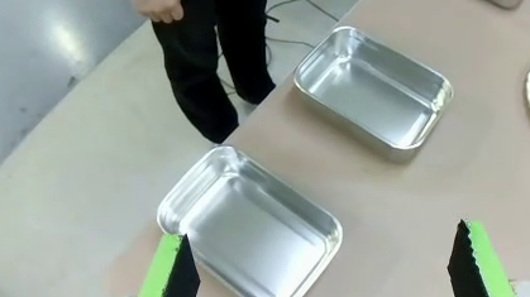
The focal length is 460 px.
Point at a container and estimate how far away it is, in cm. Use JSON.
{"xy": [378, 94], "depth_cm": 61.3}
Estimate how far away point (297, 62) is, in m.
1.784
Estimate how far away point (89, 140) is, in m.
1.639
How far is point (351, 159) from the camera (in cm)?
56.8
